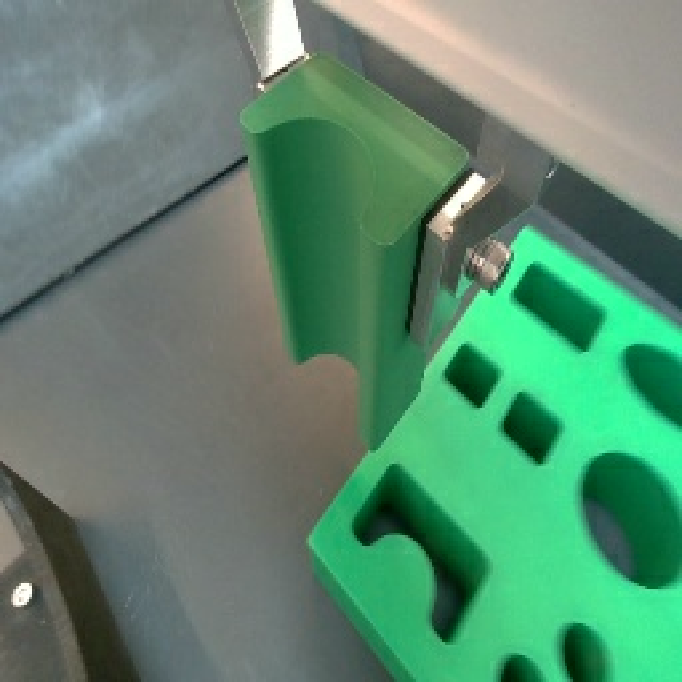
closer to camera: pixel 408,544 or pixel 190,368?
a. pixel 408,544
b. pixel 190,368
a. pixel 408,544
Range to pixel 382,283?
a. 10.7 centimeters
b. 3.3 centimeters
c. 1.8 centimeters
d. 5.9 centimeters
a. 10.7 centimeters
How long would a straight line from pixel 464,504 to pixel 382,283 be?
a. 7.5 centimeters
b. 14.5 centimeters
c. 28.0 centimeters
b. 14.5 centimeters
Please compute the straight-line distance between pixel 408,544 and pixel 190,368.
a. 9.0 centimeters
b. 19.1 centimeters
b. 19.1 centimeters
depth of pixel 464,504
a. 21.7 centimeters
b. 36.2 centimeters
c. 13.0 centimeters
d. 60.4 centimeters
a. 21.7 centimeters
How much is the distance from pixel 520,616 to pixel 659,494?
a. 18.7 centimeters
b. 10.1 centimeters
b. 10.1 centimeters
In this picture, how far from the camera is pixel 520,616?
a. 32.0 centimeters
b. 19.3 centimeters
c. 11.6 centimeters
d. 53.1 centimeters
b. 19.3 centimeters
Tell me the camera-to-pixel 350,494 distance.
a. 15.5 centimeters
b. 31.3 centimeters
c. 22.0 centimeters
c. 22.0 centimeters
